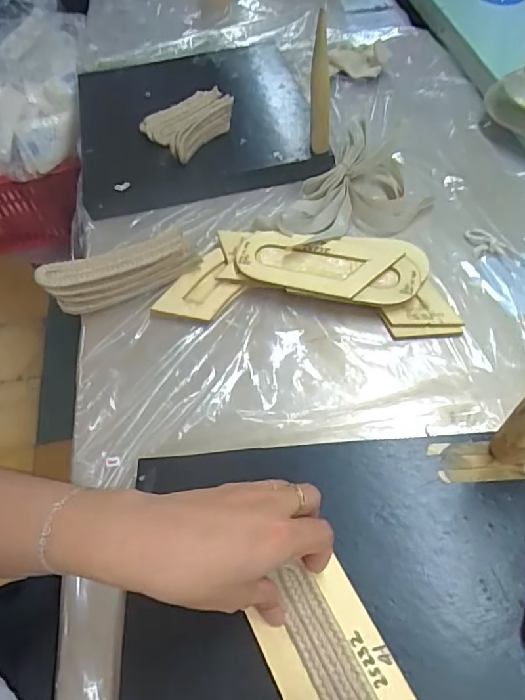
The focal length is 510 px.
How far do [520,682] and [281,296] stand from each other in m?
0.347

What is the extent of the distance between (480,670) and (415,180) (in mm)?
485

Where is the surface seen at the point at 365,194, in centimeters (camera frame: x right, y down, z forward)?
(12.1, -18.2, 60.1)

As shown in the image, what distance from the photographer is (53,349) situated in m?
1.398

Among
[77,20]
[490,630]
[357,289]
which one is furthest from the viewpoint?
[77,20]

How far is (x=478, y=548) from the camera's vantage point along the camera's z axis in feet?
1.151

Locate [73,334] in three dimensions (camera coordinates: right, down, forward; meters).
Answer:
(-0.515, -0.042, 1.398)

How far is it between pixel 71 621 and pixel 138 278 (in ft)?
0.994

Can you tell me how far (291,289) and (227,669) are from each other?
317mm

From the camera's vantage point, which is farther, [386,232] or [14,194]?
[14,194]

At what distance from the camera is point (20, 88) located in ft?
3.026

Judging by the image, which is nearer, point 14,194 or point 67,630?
point 67,630

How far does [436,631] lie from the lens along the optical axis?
1.064ft

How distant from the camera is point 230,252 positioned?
0.534 meters

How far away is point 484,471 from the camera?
380 millimetres

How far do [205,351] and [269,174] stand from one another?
0.816ft

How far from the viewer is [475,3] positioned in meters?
0.833

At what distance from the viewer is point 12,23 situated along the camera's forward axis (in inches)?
36.24

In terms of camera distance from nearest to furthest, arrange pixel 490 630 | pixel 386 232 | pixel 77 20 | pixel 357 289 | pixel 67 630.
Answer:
pixel 490 630
pixel 67 630
pixel 357 289
pixel 386 232
pixel 77 20

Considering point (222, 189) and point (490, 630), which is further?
point (222, 189)

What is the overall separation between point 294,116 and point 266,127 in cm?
4.1

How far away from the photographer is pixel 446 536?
0.357 m

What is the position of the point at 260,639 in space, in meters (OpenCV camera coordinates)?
(-0.001, 0.180, 0.321)
